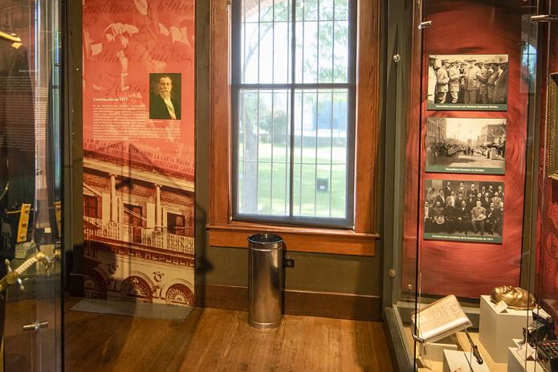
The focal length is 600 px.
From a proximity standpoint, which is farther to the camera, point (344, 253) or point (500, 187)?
point (344, 253)

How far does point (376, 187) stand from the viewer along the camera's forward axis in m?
4.28

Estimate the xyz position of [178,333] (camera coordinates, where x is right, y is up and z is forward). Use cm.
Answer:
(-67, -97, 392)

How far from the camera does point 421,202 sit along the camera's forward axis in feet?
10.4

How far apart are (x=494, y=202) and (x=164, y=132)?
2.44 metres

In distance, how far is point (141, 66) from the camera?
4367mm

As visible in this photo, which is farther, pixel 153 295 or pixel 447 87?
pixel 153 295

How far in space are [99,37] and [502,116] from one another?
2989 mm

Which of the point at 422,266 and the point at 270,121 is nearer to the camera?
the point at 422,266

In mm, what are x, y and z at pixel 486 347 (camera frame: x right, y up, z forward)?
(955, -753, 2899)

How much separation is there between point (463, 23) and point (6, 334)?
235 centimetres

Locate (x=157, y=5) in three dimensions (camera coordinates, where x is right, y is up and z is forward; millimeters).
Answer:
(-893, 1323, 4325)

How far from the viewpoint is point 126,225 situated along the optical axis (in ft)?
14.7

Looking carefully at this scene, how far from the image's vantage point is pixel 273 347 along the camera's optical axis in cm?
376

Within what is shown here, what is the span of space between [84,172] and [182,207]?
83cm

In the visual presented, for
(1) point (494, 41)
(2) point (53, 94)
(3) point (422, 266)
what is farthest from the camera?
(3) point (422, 266)

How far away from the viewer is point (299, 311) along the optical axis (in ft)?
14.5

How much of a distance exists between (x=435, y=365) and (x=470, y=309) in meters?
0.32

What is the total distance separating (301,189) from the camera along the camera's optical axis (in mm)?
4406

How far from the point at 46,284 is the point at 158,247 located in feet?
8.44

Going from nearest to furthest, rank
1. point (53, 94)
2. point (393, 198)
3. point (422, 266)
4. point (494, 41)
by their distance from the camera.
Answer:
point (53, 94)
point (494, 41)
point (422, 266)
point (393, 198)

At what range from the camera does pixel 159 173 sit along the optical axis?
14.5 ft

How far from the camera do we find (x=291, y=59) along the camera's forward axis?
430cm
